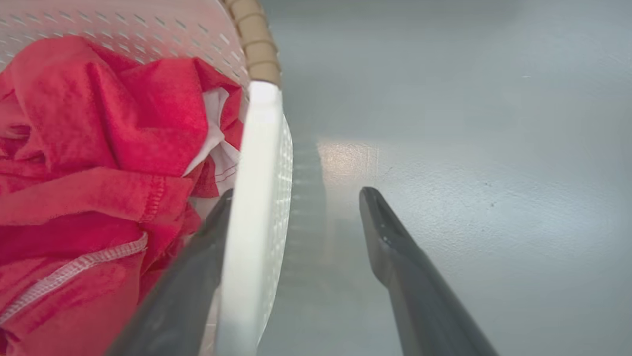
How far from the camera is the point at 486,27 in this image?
21.1cm

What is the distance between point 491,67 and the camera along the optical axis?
0.209 meters

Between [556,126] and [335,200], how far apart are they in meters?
0.155

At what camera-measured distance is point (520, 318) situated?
18.5 centimetres

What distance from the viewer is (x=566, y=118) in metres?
0.192

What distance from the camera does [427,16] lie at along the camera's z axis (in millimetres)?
222

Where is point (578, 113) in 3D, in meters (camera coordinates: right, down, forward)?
(0.171, -0.042, 0.190)

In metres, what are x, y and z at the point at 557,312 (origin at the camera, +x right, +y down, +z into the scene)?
(0.154, 0.086, 0.180)

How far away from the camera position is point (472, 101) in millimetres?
210

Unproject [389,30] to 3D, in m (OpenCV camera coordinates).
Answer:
(0.056, -0.112, 0.225)

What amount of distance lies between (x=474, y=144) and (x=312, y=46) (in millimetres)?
139

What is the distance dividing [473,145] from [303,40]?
14.9cm

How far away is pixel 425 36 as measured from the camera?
0.723 feet

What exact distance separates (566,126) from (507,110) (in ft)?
0.122

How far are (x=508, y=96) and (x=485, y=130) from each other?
2.8 cm

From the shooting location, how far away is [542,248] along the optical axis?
7.50 inches

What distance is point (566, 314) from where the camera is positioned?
0.178 m

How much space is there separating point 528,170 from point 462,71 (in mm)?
82
